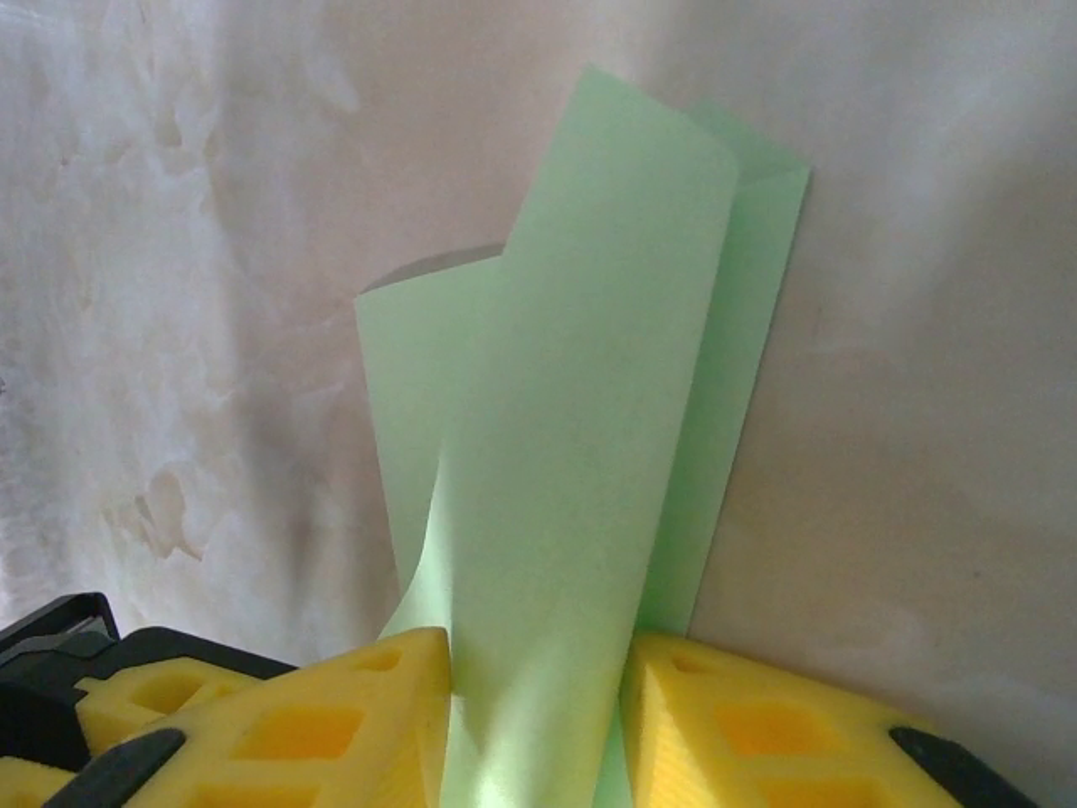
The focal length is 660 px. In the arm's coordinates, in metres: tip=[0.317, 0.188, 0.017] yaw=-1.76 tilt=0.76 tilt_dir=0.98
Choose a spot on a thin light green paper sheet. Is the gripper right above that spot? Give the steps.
Thin light green paper sheet: at (416, 369)
Spot straight below the gripper: (543, 661)
Gap right in the picture ≈ -0.034 m
Gap up in the picture ≈ 0.038 m
Picture right, in the arm's axes = (cos(yaw), sin(yaw)) = (cos(-1.76), sin(-1.76)) = (-0.188, -0.982)
Picture up, in the arm's axes = (-sin(yaw), cos(yaw)) = (0.982, -0.188)
Move = gap right * picture right + gap up * picture up = -0.034 * (-0.188, -0.982) + 0.038 * (0.982, -0.188) = (0.044, 0.026) m
Target = tip + move = (0.317, 0.188) + (0.044, 0.026) = (0.361, 0.214) m
Length of the move = sqrt(0.044^2 + 0.026^2) = 0.051 m
Lined up (within 0.02 m)? 0.051 >= 0.02, so no
